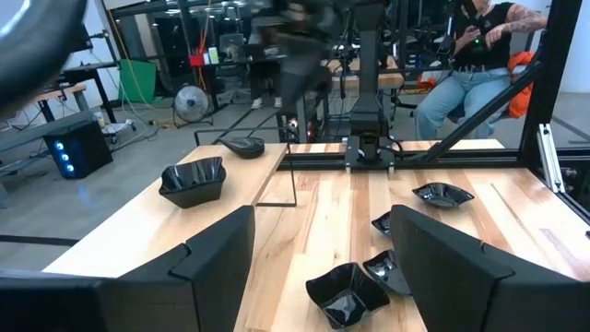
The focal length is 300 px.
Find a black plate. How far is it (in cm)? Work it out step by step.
Location: (345, 293)
Opposite edges: (320, 309), (370, 278)
Size in pixels = sqrt((370 - 320)**2 + (309 - 278)**2) = 59 px
True size ~ 7.9 cm
Distance = focal length * true size / size in pixels = 300 * 7.9 / 59 = 40.2 cm
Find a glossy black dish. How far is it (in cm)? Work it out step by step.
Location: (246, 147)
Opposite edges: (228, 148), (264, 148)
Size in pixels = 264 - 228 = 36 px
True size ~ 6.7 cm
Distance = focal length * true size / size in pixels = 300 * 6.7 / 36 = 55.8 cm
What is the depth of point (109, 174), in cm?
309.5
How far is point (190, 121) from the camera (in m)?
3.951
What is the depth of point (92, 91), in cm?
440.1
